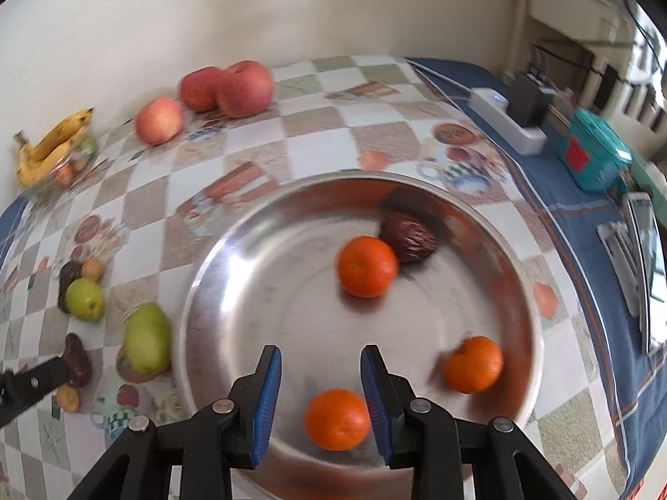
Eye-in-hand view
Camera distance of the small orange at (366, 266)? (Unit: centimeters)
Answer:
17.1 centimeters
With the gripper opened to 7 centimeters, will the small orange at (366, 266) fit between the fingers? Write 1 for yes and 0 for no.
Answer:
1
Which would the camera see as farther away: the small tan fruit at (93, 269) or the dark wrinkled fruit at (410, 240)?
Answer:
the small tan fruit
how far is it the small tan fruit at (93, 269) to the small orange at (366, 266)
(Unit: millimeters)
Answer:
255 millimeters
